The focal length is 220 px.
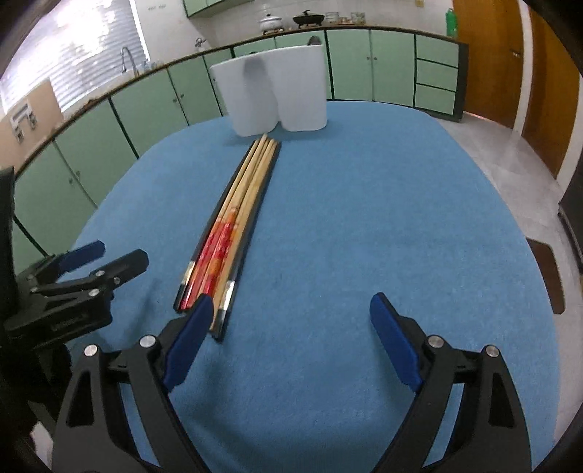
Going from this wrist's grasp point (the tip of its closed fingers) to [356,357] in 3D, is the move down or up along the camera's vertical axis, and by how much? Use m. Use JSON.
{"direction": "down", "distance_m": 0.028}

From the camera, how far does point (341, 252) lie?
15.1 centimetres

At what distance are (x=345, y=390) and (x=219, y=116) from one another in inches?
83.62

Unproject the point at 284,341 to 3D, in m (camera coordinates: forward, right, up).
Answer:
(0.118, -0.004, -0.059)

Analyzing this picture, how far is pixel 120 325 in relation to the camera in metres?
0.135

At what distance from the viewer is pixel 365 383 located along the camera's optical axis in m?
0.094

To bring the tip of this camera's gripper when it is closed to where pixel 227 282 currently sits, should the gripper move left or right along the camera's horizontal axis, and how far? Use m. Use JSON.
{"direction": "left", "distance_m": 0.045}

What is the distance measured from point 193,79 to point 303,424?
1.973 meters

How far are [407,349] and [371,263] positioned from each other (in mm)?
78

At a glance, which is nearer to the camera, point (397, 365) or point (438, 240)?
point (397, 365)

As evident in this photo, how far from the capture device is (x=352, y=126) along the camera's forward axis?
278mm

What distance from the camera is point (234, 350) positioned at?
0.385ft

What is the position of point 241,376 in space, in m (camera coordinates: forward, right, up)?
(0.107, -0.029, -0.078)

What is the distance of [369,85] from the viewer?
58.67 inches

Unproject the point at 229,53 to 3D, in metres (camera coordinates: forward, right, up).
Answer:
(1.547, -0.612, 1.789)

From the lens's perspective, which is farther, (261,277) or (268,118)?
(268,118)

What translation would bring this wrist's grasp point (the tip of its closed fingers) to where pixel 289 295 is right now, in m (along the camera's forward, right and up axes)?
(0.007, -0.003, 0.000)

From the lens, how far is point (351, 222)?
0.167m

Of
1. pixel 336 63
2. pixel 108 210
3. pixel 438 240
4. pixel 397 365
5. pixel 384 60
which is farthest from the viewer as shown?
pixel 336 63

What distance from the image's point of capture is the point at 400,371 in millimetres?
68

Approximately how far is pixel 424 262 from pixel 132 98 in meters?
1.622

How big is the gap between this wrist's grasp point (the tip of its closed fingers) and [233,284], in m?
0.043

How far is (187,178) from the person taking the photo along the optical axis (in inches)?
10.09

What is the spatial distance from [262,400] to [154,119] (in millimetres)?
1648

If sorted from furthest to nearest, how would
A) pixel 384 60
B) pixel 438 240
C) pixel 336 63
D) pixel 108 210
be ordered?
1. pixel 336 63
2. pixel 384 60
3. pixel 108 210
4. pixel 438 240

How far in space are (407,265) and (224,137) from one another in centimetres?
32.0

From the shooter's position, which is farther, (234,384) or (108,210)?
(108,210)
